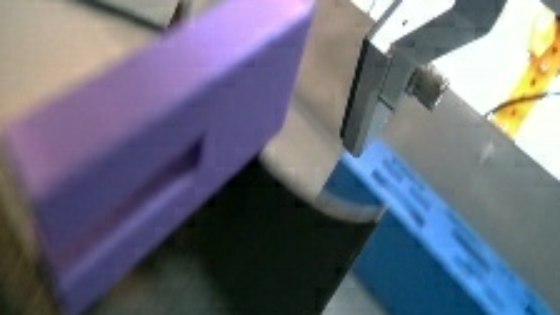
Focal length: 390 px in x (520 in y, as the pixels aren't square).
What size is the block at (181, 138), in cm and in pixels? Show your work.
Real size ≈ 9.7 cm
Edges: (35, 224), (296, 71)
Apparent size = √((296 − 35)² + (224 − 71)²) = 303 px
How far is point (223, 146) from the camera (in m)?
0.137
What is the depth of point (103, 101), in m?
0.099
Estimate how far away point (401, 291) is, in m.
0.282
